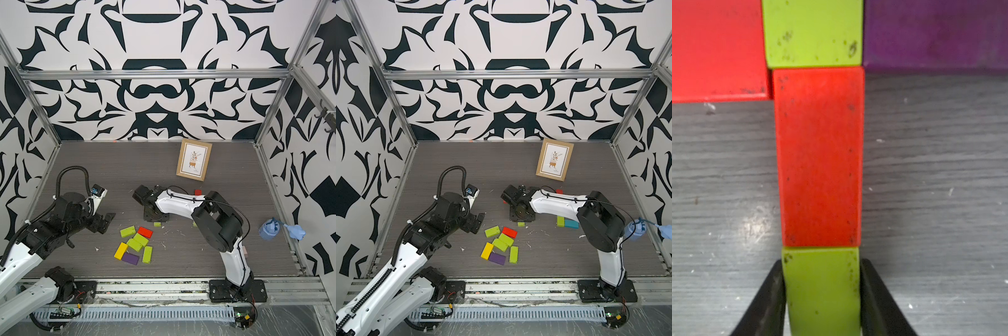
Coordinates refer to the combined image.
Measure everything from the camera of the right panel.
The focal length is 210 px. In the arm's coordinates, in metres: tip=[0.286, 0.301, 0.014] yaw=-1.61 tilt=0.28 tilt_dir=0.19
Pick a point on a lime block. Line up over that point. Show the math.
Lime block: at (820, 272)
Spot straight below the gripper: (826, 269)
Gap right in the image ~ -0.002 m
Gap up in the image ~ 0.014 m
Image right, in the arm's axes = (cos(yaw), sin(yaw)) = (cos(-1.61), sin(-1.61)) = (-0.039, -0.999)
Image up, in the arm's axes = (-sin(yaw), cos(yaw)) = (0.999, -0.039)
Move = gap right * image right + gap up * image up = -0.002 * (-0.039, -0.999) + 0.014 * (0.999, -0.039) = (0.014, 0.001) m
New position = tip + move = (0.286, 0.301) + (0.014, 0.001) = (0.300, 0.302) m
Distance to move = sqrt(0.014**2 + 0.001**2) = 0.014 m
Already lined up (within 0.02 m)? 0.014 < 0.02, so yes
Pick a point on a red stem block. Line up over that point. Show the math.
Red stem block: at (818, 156)
Spot straight below the gripper: (826, 269)
Gap right in the image ~ -0.002 m
Gap up in the image ~ 0.053 m
Image right, in the arm's axes = (cos(yaw), sin(yaw)) = (cos(-1.61), sin(-1.61)) = (-0.039, -0.999)
Image up, in the arm's axes = (-sin(yaw), cos(yaw)) = (0.999, -0.039)
Move = gap right * image right + gap up * image up = -0.002 * (-0.039, -0.999) + 0.053 * (0.999, -0.039) = (0.053, 0.000) m
New position = tip + move = (0.286, 0.301) + (0.053, 0.000) = (0.339, 0.301) m
Distance to move = sqrt(0.053**2 + 0.000**2) = 0.053 m
Already lined up (within 0.02 m)? 0.053 >= 0.02, so no
